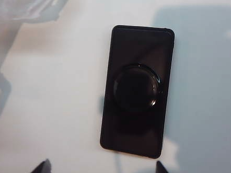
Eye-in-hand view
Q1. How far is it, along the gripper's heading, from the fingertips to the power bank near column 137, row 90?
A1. Roughly 14.7 cm ahead of the tips.

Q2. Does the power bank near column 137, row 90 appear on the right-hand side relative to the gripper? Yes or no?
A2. Yes.

